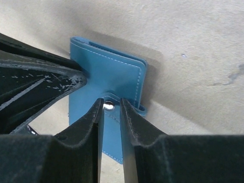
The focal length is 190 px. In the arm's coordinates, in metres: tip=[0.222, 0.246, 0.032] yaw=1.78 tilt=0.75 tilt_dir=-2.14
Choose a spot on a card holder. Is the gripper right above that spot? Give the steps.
Card holder: at (108, 68)
Spot straight below the gripper: (116, 98)
Gap right in the picture: about -0.008 m
Gap up in the picture: about 0.024 m
Picture right, in the arm's axes = (cos(yaw), sin(yaw)) = (cos(1.78), sin(1.78)) = (-0.208, 0.978)
Picture up, in the arm's axes = (-sin(yaw), cos(yaw)) = (-0.978, -0.208)
Move = gap right * picture right + gap up * picture up = -0.008 * (-0.208, 0.978) + 0.024 * (-0.978, -0.208) = (-0.022, -0.013) m
Target = tip + move = (0.222, 0.246) + (-0.022, -0.013) = (0.200, 0.233) m
Length of the move = sqrt((-0.022)^2 + (-0.013)^2) = 0.026 m
Lined up (within 0.02 m)? 0.026 >= 0.02, so no
